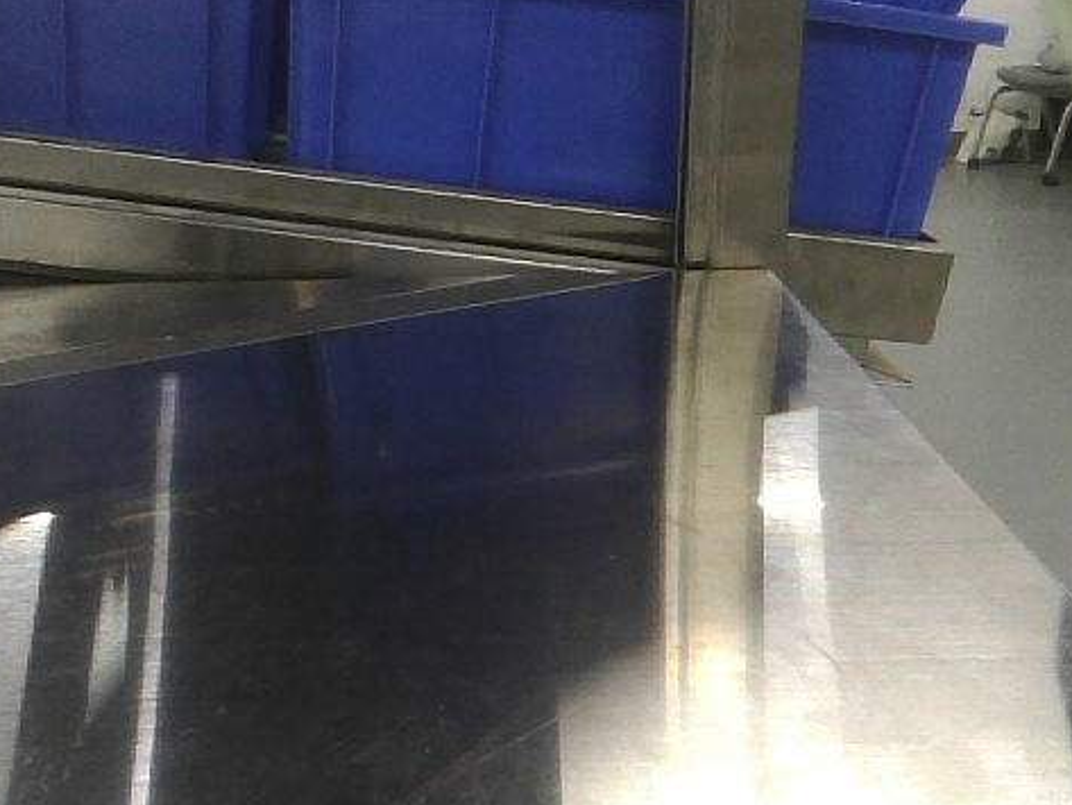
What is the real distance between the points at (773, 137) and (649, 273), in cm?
12.2
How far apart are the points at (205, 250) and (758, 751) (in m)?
0.533
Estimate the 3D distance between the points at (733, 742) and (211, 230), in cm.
53.5
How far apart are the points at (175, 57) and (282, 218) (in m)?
0.184
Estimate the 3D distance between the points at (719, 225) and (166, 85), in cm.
42.7
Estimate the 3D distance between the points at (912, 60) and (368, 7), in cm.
36.4
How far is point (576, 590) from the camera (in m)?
0.362
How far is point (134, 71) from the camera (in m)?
0.822
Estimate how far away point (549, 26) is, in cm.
73.3
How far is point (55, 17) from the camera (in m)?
0.798
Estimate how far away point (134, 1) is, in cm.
80.0
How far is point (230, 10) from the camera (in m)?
0.808
